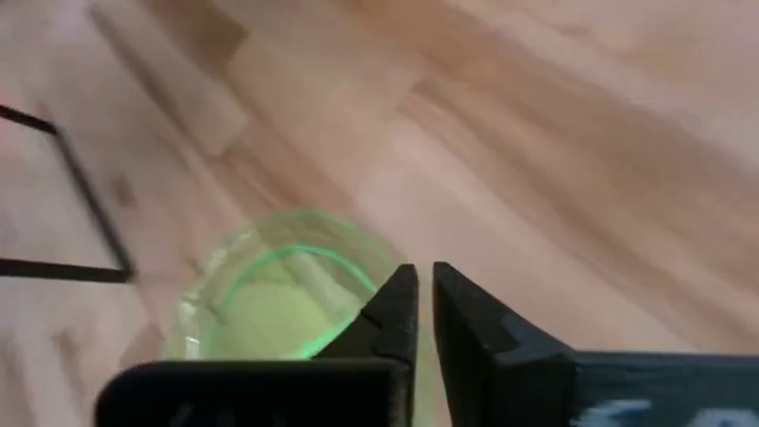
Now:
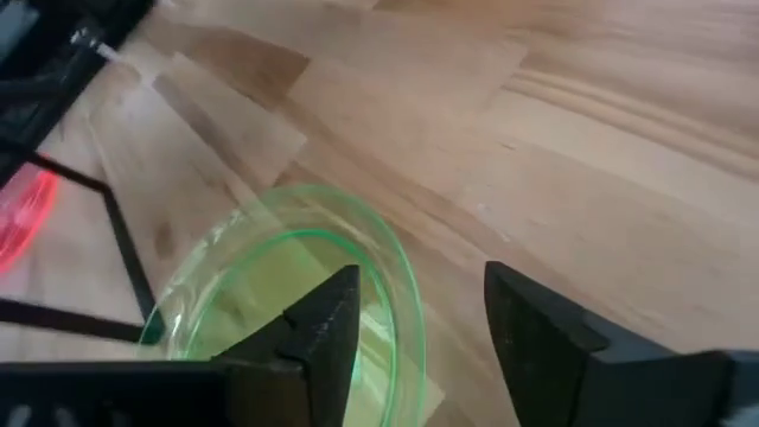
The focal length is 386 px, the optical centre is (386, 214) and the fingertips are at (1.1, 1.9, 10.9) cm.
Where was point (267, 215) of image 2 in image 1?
[216, 187]
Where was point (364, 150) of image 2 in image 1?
[293, 139]
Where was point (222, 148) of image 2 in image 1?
[169, 109]
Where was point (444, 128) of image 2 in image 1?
[352, 132]
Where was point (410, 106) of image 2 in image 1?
[329, 104]
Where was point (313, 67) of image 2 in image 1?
[251, 41]
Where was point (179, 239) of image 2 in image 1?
[139, 195]
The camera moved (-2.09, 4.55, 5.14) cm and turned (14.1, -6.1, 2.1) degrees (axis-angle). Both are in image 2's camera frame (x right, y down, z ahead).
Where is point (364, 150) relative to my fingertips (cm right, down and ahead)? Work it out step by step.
Match in image 1: (293, 139)
Lens distortion: small
Without the rotation = (293, 139) rotated by (-14.1, 6.1, -2.1) degrees = (336, 238)
Parallax in y = 238 - 150 = 88 px
Pixels from centre = 238 - 214 = 24 px
Depth = (focal length * move down - pixels from centre * move ahead) / parallax = (386 * 4.55 - 24 * 5.14) / 88 = (1756.3 - 123.36) / 88 = 1632.94 / 88 = 18.6 cm
Right of the camera = (x - centre x) * depth / focal length = (364 - 386) * 18.6 / 386 = -1.1 cm
Down from the camera = (y - centre y) * depth / focal length = (150 - 214) * 18.6 / 386 = -3.1 cm
From the fingertips = (right, down, depth) - fingertips = (-1.1, -3.1, 18.6) - (1.1, 1.9, 10.9) = (-2.2, -5.0, 7.7) cm
Between the fingers? no
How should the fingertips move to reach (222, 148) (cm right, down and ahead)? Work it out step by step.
Match in image 1: (169, 109)
Lens distortion: small
Without the rotation = (169, 109) rotated by (-14.1, 6.1, -2.1) degrees = (224, 216)
Parallax in y = 216 - 148 = 68 px
Pixels from centre = 216 - 214 = 2 px
Depth = (focal length * move down - pixels from centre * move ahead) / parallax = (386 * 4.55 - 2 * 5.14) / 68 = (1756.3 - 10.28) / 68 = 1746.02 / 68 = 25.7 cm
Right of the camera = (x - centre x) * depth / focal length = (222 - 386) * 25.7 / 386 = -10.9 cm
Down from the camera = (y - centre y) * depth / focal length = (148 - 214) * 25.7 / 386 = -4.4 cm
From the fingertips = (right, down, depth) - fingertips = (-10.9, -4.4, 25.7) - (1.1, 1.9, 10.9) = (-12.0, -6.3, 14.8) cm
Between the fingers? no
